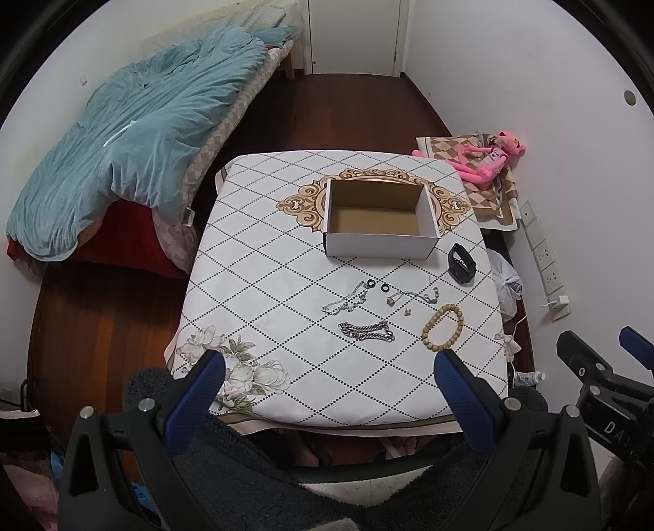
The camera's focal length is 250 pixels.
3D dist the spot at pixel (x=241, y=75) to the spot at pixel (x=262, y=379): 105.1 cm
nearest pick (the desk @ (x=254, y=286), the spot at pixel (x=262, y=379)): the spot at pixel (x=262, y=379)
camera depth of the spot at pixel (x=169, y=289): 89.4 cm
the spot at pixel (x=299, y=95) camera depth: 160.2 cm
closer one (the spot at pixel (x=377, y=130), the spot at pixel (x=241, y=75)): the spot at pixel (x=241, y=75)
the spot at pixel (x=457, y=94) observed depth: 101.9 cm
